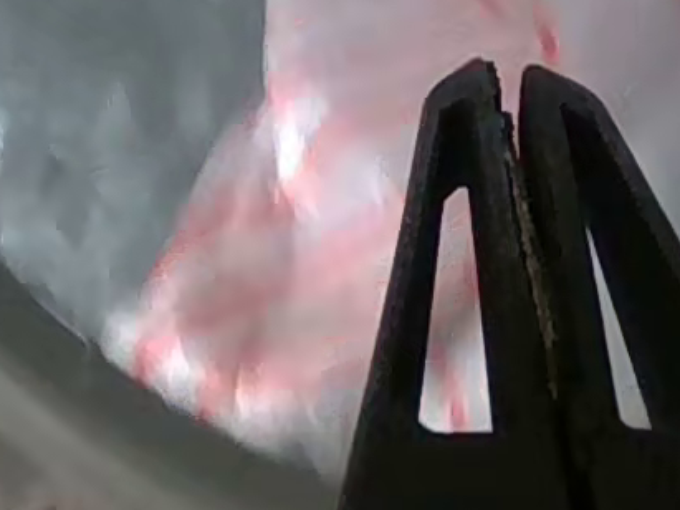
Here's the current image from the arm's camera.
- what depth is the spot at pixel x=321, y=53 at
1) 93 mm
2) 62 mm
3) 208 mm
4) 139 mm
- 3
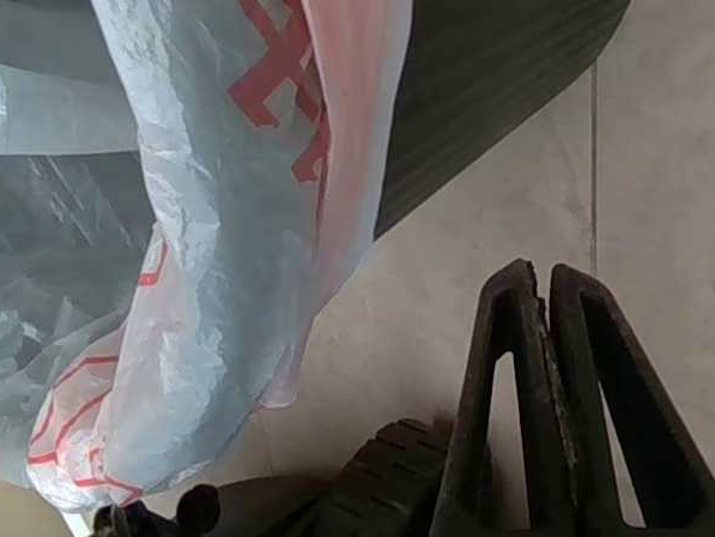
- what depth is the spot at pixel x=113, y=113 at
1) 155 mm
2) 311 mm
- 2
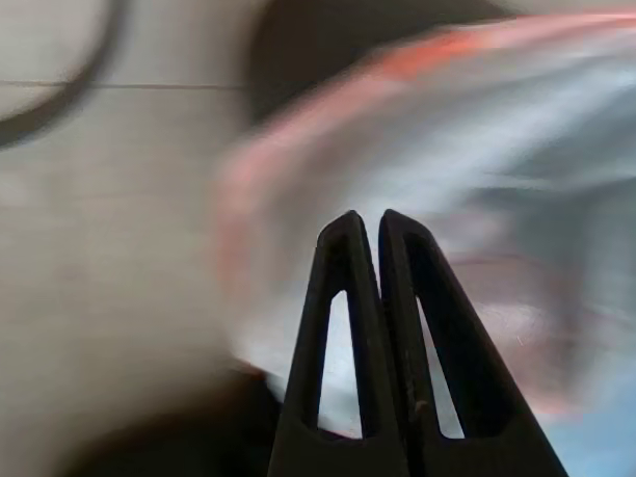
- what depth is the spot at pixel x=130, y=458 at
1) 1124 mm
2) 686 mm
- 2
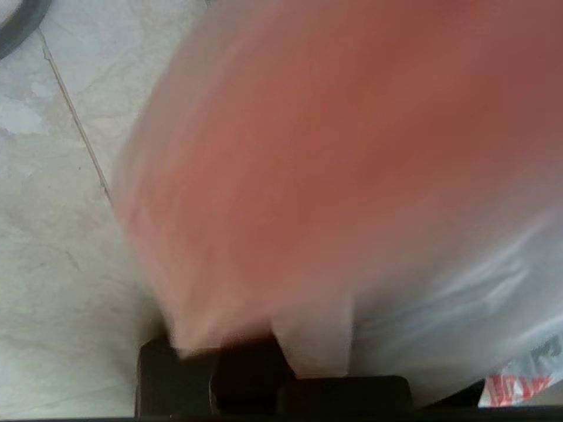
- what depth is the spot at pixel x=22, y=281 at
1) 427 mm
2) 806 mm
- 1
